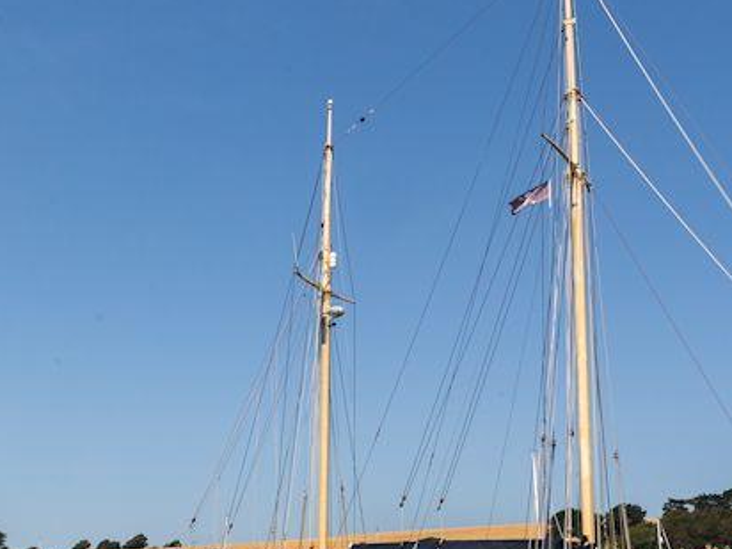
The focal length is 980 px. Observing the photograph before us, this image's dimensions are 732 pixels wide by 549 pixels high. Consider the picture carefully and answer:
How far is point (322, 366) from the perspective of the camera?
53.3 m

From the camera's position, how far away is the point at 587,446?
3805cm

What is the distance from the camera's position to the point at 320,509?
5051 centimetres

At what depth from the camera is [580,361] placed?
129 ft

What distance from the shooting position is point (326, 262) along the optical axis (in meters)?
55.7

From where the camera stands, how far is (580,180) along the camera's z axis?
42.6 m

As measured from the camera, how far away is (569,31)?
43.9 meters
